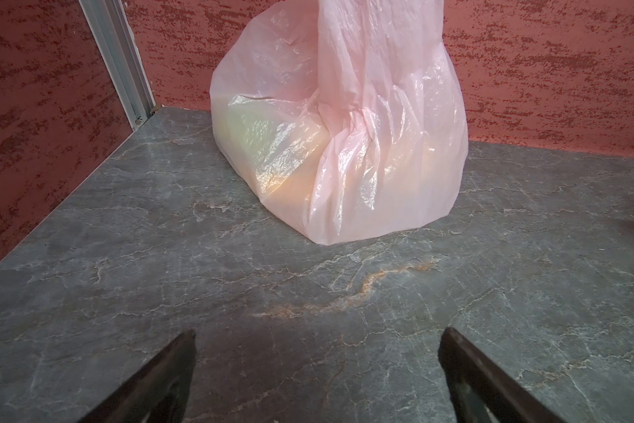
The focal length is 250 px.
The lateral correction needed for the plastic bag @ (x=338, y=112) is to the right.
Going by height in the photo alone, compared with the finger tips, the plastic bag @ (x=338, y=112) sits higher.
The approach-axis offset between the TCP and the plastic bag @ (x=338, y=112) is 6.3 in.
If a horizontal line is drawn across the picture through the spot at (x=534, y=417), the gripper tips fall above it.
